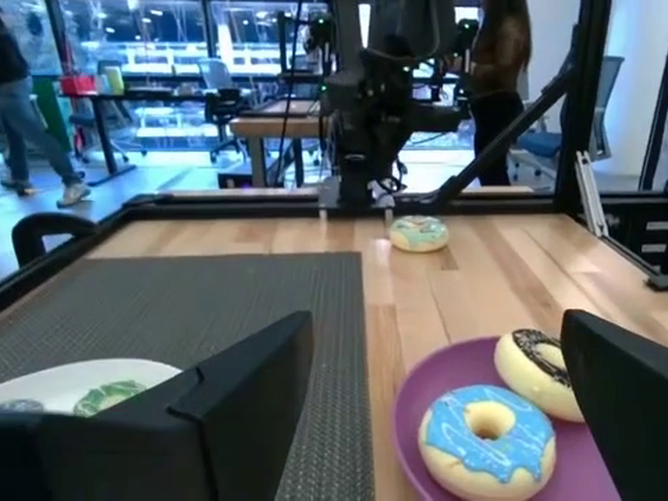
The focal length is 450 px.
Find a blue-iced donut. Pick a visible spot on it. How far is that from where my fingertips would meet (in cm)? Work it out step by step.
Where the fingertips would meet: pixel (441, 335), depth ≈ 11.0 cm
Blue-iced donut: pixel (484, 432), depth ≈ 28.6 cm
Forward = object depth - fingertip depth = 28.6 - 11.0 = 17.6 cm
Right of the fingertips ≈ 4.4 cm
Down from the fingertips ≈ 9.3 cm
Distance = √(forward² + right² + down²) = √(17.6² + 4.4² + 9.3²) = 20.4 cm
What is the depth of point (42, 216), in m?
0.592
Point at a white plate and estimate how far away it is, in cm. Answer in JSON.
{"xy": [54, 387], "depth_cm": 32.3}
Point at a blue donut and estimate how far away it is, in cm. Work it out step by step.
Position in the image: (510, 452)
Edges: (430, 407), (545, 452)
Size in pixels = √((545 - 430)² + (452 - 407)²) = 123 px
Real size ≈ 7.2 cm
Depth = focal length × real size / size in pixels = 450 × 7.2 / 123 = 26.3 cm
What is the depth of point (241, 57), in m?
3.841
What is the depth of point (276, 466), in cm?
8.5
